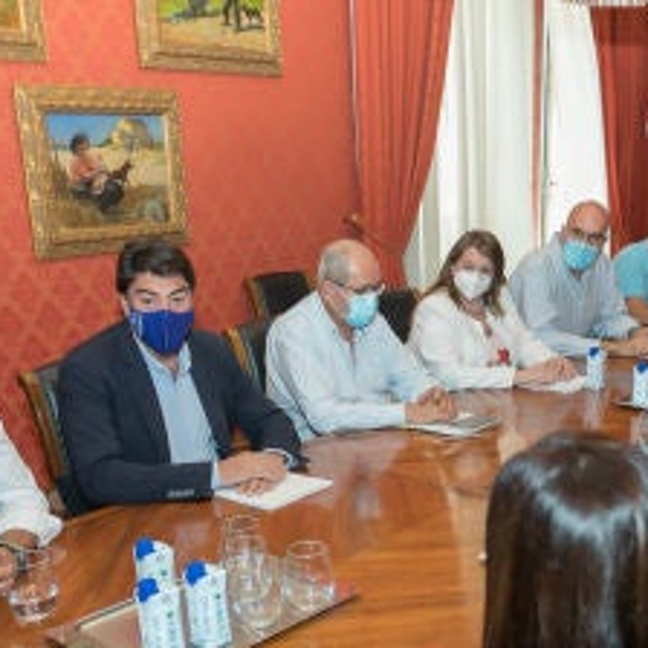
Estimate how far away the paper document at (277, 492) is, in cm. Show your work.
Opposite edges: (214, 495), (332, 482)
Actual size ≈ 29.5 cm
Size in the image = √((332 − 214)² + (495 − 482)²) = 119 px
Focal length ≈ 880 px
Distance from the camera = focal length × actual size / size in the image = 880 × 29.5 / 119 = 218.2 cm
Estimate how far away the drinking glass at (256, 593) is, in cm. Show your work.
Opposite edges: (253, 553), (254, 633)
Actual size ≈ 14.3 cm
Size in the image = √((254 − 253)² + (633 − 553)²) = 80 px
Distance from the camera = focal length × actual size / size in the image = 880 × 14.3 / 80 = 157.3 cm
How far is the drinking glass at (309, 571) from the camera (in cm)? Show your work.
Opposite edges: (309, 540), (309, 612)
Actual size ≈ 13.1 cm
Size in the image = 612 − 540 = 72 px
Distance from the camera = focal length × actual size / size in the image = 880 × 13.1 / 72 = 160.1 cm
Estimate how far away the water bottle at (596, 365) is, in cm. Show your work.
Opposite edges: (597, 345), (595, 390)
Actual size ≈ 16.3 cm
Size in the image = √((597 − 595)² + (390 − 345)²) = 45 px
Distance from the camera = focal length × actual size / size in the image = 880 × 16.3 / 45 = 318.8 cm
